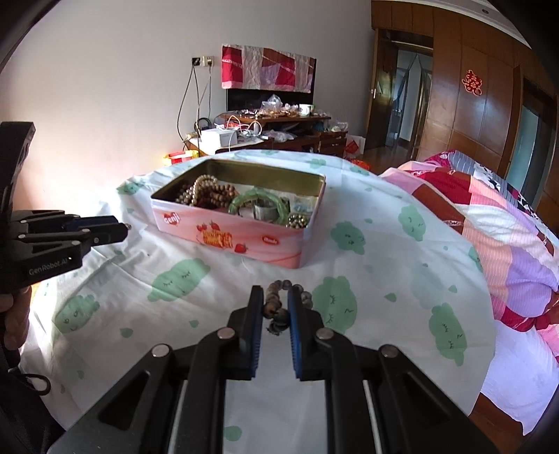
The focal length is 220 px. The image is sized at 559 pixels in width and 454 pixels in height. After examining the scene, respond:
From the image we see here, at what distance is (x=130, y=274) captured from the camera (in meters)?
0.189

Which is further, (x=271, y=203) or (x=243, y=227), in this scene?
(x=271, y=203)

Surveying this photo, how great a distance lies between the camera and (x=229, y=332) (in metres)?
0.076

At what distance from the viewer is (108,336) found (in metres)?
0.128

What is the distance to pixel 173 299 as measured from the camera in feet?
0.576

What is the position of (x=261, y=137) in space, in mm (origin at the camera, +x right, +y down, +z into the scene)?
(-76, -675, 1326)

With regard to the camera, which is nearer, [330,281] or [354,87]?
[330,281]

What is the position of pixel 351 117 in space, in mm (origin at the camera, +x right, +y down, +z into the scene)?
(1052, -1599, 2387)

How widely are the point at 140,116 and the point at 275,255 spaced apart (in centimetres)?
151.0

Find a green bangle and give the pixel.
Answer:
(260, 199)

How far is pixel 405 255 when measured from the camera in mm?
226

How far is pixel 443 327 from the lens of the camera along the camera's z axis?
140 mm

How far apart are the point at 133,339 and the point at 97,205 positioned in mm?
272

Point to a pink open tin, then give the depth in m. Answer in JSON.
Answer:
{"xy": [245, 241], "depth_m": 0.212}

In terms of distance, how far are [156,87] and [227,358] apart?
1629 millimetres

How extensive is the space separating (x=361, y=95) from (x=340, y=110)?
55.7 cm

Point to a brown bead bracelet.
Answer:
(280, 297)

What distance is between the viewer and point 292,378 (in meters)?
0.125

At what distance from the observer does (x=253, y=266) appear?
0.700ft

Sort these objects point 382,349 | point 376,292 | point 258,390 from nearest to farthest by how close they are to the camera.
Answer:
point 382,349, point 258,390, point 376,292
